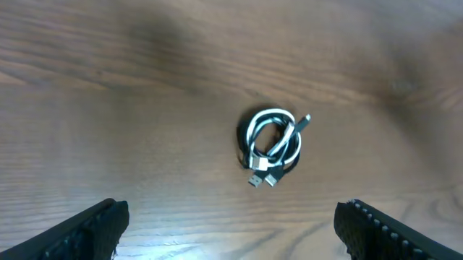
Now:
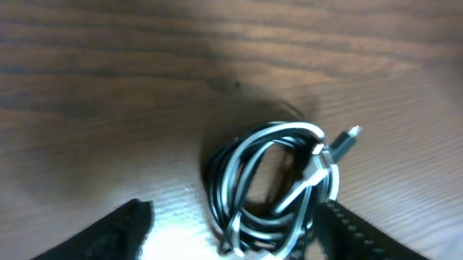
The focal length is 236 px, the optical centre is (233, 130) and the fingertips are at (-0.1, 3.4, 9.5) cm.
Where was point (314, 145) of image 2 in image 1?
[289, 122]
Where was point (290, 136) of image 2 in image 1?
[279, 118]
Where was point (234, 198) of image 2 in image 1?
[252, 136]
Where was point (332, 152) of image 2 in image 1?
[297, 126]
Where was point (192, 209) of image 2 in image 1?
[230, 146]
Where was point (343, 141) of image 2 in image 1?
[303, 121]
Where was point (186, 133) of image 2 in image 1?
[231, 110]
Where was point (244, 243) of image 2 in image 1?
[254, 154]
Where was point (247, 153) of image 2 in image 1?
[259, 120]
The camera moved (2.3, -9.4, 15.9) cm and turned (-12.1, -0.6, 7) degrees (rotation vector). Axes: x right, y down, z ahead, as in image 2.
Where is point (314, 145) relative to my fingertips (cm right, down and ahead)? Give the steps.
Match in image 1: (289, 122)
Lens distortion: small
Corrected for the turn = (289, 122) rotated by (12.1, 0.6, -7) degrees = (289, 64)
Disparity in y = 64 − 145 = -81 px
Pixels from centre = 64 − 130 = -66 px
Depth = (focal length × move down − pixels from centre × move ahead) / disparity = (236 × (-9.4) − (-66) × 15.9) / (-81) = (-2218.4 − (-1049.4)) / (-81) = -1169 / (-81) = 14.4 cm
Right of the camera = (x − centre x) × depth / focal length = (314 − 233) × 14.4 / 236 = 4.9 cm
Down from the camera = (y − centre y) × depth / focal length = (145 − 130) × 14.4 / 236 = 0.9 cm
From the fingertips = (right, down, depth) − fingertips = (4.9, 0.9, 14.4) − (-0.1, 3.4, 9.5) = (5.0, -2.5, 4.9) cm
Would the fingertips close on that exact spot? no
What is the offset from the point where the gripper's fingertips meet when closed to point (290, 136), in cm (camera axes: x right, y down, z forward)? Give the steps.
Match in image 1: (279, 118)
Lens distortion: small
Corrected for the turn = (279, 118) rotated by (12.1, 0.6, -7) degrees = (278, 61)
Disparity in y = 61 − 136 = -75 px
Pixels from centre = 61 − 130 = -69 px
Depth = (focal length × move down − pixels from centre × move ahead) / disparity = (236 × (-9.4) − (-69) × 15.9) / (-75) = (-2218.4 − (-1097.1)) / (-75) = -1121.3 / (-75) = 15.0 cm
Right of the camera = (x − centre x) × depth / focal length = (290 − 233) × 15.0 / 236 = 3.6 cm
Down from the camera = (y − centre y) × depth / focal length = (136 − 130) × 15.0 / 236 = 0.4 cm
From the fingertips = (right, down, depth) − fingertips = (3.6, 0.4, 15.0) − (-0.1, 3.4, 9.5) = (3.7, -3.0, 5.5) cm
Would the fingertips close on that exact spot? no
